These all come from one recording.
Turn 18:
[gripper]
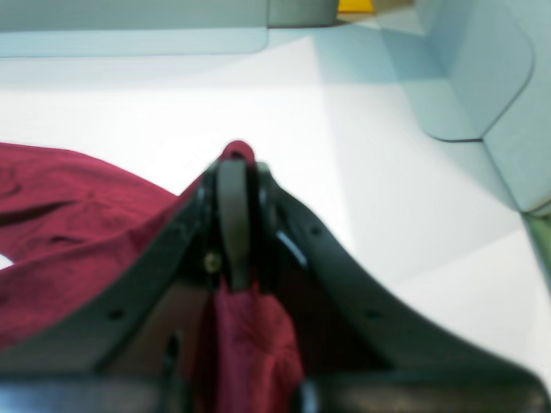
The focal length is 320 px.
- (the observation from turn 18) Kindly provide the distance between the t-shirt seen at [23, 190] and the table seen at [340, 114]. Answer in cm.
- approximately 37.2 cm
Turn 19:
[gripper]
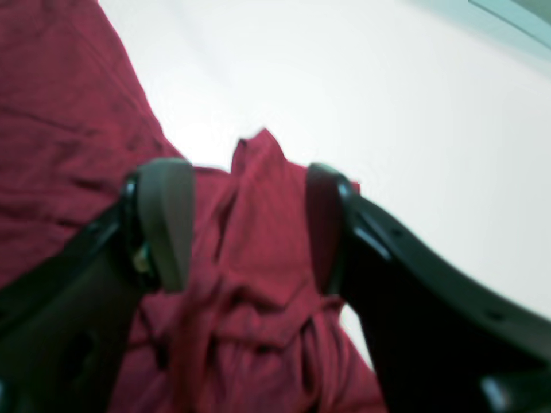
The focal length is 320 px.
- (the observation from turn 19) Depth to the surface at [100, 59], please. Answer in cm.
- approximately 25.2 cm
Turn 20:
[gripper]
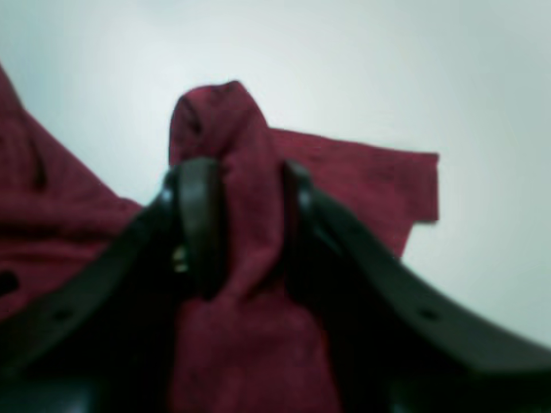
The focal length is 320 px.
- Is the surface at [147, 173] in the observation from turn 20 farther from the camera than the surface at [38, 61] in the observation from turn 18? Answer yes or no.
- no
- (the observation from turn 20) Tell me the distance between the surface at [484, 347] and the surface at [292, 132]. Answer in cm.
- approximately 9.5 cm
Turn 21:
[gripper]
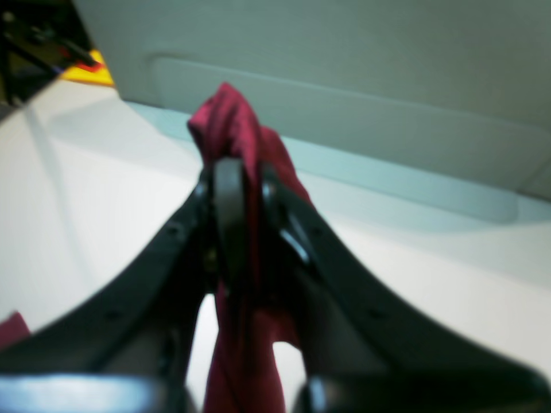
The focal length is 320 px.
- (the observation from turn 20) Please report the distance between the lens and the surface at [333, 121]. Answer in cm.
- approximately 12.7 cm
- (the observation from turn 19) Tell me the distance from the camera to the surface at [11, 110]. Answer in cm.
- approximately 20.9 cm
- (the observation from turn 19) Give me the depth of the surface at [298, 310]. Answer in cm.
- approximately 19.1 cm
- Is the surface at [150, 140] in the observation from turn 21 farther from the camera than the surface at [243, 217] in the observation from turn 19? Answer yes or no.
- yes
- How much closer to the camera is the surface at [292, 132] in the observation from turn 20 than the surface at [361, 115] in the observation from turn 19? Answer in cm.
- 15.9 cm
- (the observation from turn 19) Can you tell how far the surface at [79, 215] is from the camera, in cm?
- approximately 18.7 cm
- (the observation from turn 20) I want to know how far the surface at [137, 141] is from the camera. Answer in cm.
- approximately 11.8 cm
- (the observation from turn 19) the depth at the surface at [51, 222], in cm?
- approximately 18.3 cm
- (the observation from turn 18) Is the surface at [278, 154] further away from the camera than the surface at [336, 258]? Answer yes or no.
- yes
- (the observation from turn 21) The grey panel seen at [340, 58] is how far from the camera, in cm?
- approximately 37.6 cm
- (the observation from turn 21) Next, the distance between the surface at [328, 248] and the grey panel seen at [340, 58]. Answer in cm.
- approximately 35.5 cm
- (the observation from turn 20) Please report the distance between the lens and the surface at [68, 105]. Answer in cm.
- approximately 11.6 cm
